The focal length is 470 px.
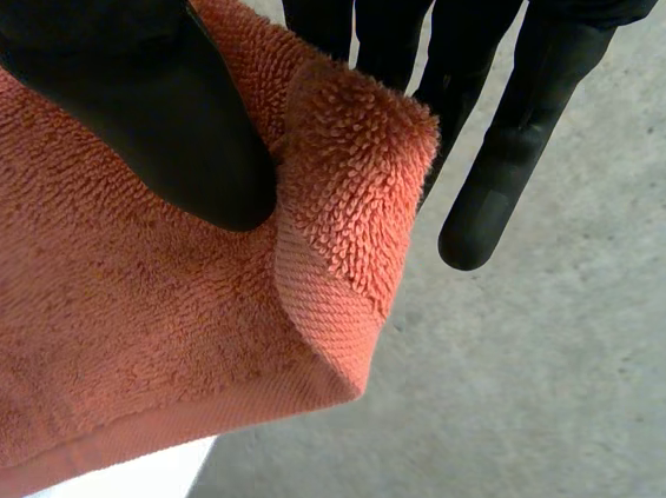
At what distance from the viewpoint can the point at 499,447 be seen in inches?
31.33

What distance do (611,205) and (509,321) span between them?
22.2 cm

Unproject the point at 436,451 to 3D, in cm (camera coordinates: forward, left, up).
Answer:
(81.1, -18.2, -35.6)

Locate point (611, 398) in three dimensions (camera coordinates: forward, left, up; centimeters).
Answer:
(74.7, -44.9, -24.2)

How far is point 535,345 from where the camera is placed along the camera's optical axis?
73.4 centimetres

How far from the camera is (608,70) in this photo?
61.0cm

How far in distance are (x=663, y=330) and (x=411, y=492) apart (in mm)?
502

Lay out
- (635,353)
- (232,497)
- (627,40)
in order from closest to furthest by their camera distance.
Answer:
(627,40)
(635,353)
(232,497)

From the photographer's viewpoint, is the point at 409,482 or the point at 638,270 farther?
the point at 409,482

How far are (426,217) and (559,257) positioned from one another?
20.6 cm

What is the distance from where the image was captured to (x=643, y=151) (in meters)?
0.635

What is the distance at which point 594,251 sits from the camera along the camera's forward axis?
68.1 cm

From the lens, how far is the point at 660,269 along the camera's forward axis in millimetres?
679

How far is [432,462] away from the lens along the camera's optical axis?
0.819 m

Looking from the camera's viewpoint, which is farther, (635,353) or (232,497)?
(232,497)

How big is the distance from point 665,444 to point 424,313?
458mm

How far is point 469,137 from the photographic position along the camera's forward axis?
0.654 metres
